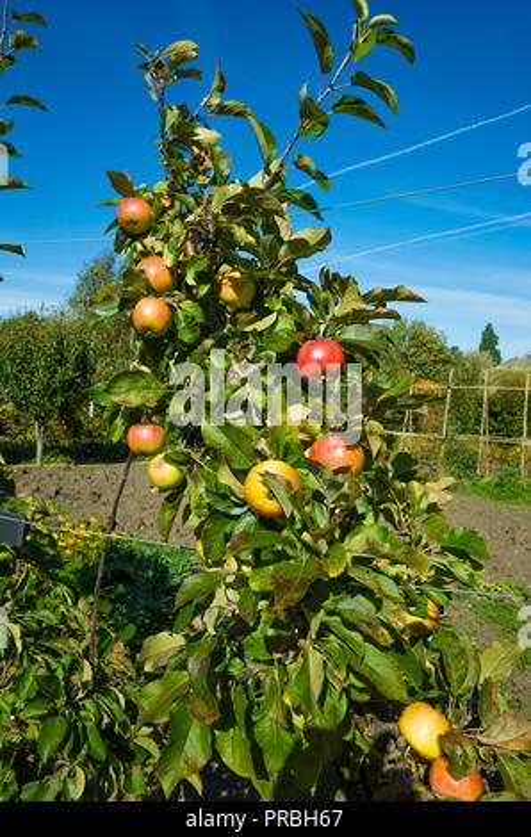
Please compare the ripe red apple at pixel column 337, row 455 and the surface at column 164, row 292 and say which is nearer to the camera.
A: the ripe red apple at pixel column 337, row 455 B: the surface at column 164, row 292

A: the ripe red apple at pixel column 337, row 455

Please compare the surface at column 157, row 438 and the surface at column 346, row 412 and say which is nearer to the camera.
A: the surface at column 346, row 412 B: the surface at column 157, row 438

A: the surface at column 346, row 412

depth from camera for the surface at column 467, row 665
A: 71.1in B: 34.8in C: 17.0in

B: 34.8in

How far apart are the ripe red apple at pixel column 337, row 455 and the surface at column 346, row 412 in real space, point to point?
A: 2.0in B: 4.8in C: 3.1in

C: 3.1in

